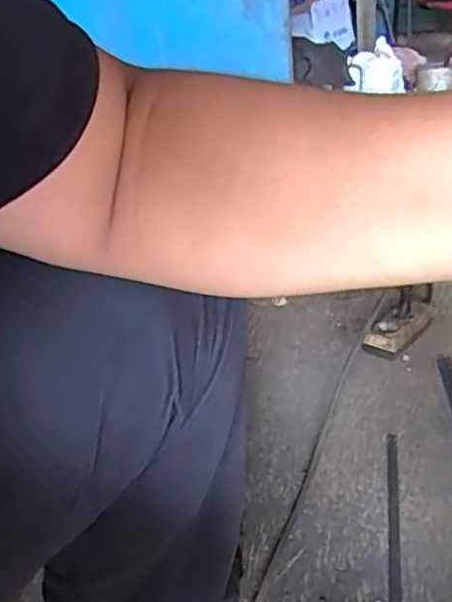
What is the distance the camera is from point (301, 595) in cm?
65.2

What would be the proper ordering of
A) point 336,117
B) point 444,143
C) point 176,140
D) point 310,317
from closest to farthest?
point 444,143 < point 336,117 < point 176,140 < point 310,317

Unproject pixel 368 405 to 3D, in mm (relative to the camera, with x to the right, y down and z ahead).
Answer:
(209, 153, 922)

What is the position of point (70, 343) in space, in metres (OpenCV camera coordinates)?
(-0.087, 0.025, 0.370)

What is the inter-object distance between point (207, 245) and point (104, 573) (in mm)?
286

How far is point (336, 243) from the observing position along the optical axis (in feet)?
0.87

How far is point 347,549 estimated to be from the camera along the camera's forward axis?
694 mm

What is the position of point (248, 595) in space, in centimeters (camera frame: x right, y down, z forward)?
(2.4, 31.4, 65.7)

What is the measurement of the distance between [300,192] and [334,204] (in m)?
0.01

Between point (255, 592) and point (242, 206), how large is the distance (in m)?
0.52

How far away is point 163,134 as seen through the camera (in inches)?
11.68

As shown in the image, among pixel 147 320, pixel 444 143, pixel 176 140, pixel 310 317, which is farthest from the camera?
pixel 310 317

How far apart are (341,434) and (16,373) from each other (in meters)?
0.59

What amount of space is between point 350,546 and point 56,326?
483 mm

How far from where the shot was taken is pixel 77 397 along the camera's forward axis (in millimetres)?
376

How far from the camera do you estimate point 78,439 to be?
1.251 feet

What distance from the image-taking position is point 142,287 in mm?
367

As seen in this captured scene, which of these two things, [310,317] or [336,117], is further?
[310,317]

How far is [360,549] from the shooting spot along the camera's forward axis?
0.69 m

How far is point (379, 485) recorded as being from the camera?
2.532 ft

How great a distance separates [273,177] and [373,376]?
0.76 m

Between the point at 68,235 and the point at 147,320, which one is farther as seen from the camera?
the point at 147,320

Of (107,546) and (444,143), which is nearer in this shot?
(444,143)
